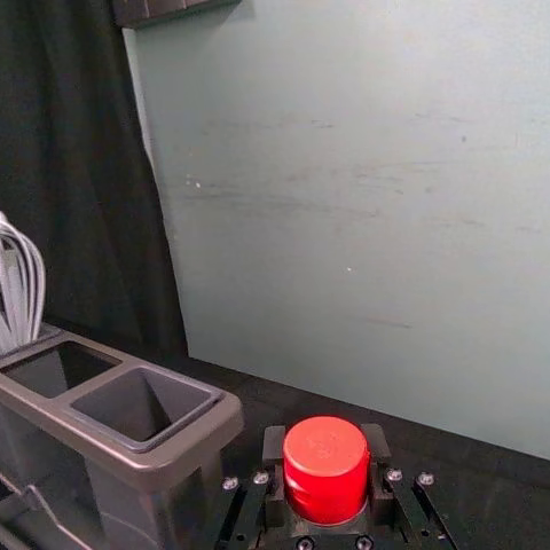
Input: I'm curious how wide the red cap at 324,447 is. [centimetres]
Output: approx. 2.5 cm
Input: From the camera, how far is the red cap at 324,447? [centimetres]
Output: approx. 13.8 cm
